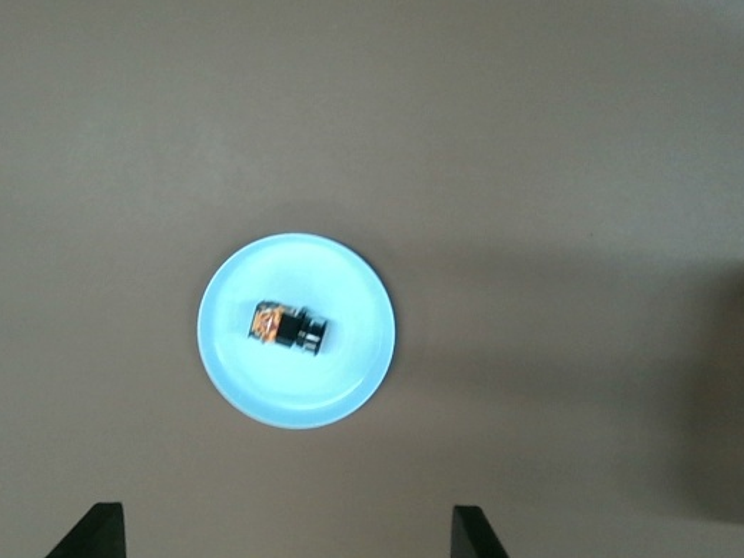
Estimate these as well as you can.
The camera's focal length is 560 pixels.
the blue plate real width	0.185 m
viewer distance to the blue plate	0.544 m
